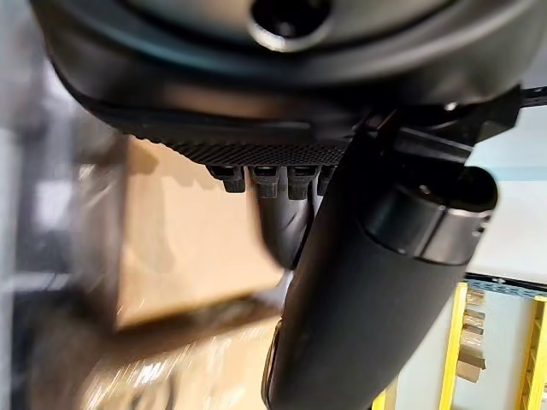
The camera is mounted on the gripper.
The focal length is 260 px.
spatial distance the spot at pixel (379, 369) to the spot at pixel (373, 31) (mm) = 77
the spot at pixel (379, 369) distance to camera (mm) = 70
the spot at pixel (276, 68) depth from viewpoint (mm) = 43
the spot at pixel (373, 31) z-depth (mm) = 38
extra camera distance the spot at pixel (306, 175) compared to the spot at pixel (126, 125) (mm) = 71
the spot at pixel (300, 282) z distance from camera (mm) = 71
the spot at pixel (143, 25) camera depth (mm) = 40
